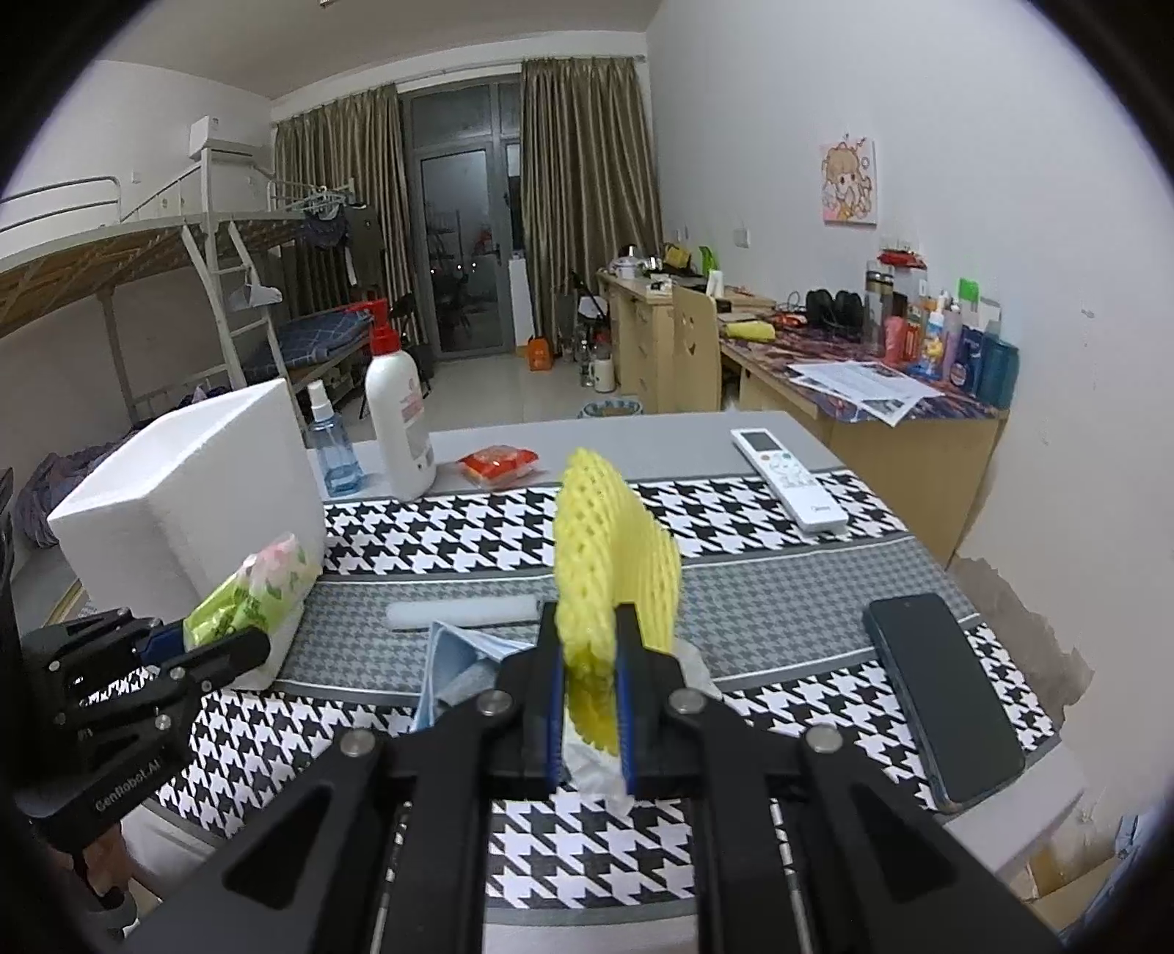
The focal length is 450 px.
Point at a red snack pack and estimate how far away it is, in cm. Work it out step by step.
Pixel: (499, 465)
Endpoints: (466, 478), (531, 451)
Size in pixels = √((531 − 466)² + (478 − 451)²) = 70 px
True size ≈ 7.3 cm
Distance = focal length × true size ÷ size in pixels = 450 × 7.3 ÷ 70 = 46.9 cm
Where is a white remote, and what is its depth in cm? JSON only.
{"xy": [813, 508], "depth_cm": 35.8}
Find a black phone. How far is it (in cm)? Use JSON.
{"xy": [919, 643], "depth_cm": 22.6}
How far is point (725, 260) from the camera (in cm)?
215.3
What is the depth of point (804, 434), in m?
0.525
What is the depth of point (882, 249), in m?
0.962
